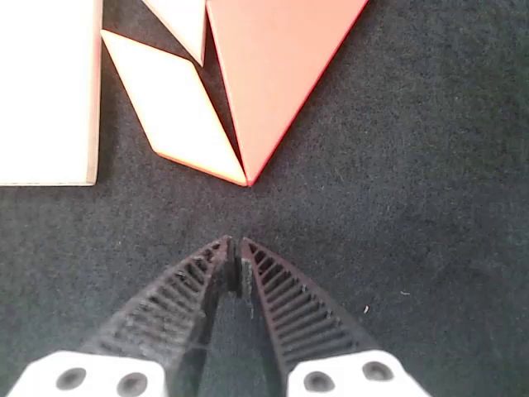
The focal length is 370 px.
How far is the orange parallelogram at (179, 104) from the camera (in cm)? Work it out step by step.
True size ≈ 2.5 cm
Edge pixels: (141, 123), (206, 92)
Apparent size = √((206 − 141)² + (123 − 92)²) = 72 px
Depth = focal length × true size / apparent size = 370 × 2.5 / 72 = 12.8 cm
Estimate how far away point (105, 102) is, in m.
0.143
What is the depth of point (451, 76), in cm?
14.7
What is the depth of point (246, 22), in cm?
13.3
